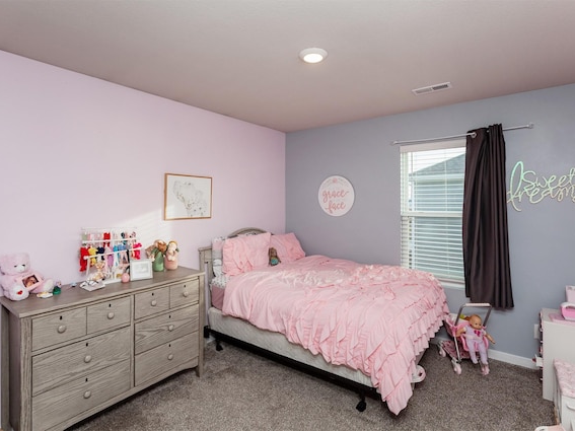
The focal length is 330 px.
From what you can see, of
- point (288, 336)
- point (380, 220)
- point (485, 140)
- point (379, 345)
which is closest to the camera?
point (379, 345)

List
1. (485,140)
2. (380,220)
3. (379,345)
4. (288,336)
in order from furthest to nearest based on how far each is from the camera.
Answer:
(380,220), (485,140), (288,336), (379,345)

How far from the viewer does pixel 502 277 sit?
297 centimetres

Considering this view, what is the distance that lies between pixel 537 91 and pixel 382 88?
4.50 feet

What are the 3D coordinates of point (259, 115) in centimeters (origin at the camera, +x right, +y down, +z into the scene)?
(-32, -113, 368)

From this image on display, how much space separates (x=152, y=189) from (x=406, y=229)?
2720mm

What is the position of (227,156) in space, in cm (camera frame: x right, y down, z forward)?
(-69, -68, 377)

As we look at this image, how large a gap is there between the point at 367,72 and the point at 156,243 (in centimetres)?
226

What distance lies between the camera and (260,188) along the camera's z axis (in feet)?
13.9

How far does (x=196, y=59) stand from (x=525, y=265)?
3.26 meters

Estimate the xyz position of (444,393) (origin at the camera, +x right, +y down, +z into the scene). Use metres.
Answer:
(1.20, 1.37, 2.51)

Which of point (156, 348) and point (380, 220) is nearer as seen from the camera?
point (156, 348)

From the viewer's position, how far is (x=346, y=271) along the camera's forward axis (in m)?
3.42

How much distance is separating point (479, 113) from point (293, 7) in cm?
236

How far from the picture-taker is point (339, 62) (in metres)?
2.30

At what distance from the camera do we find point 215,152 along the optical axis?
11.9 feet

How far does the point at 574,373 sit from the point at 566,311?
1.83ft

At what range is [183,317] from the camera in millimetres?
2663

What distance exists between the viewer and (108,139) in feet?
8.84

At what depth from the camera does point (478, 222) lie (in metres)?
3.06

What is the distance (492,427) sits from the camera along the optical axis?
7.00 feet

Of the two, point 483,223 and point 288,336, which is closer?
point 288,336
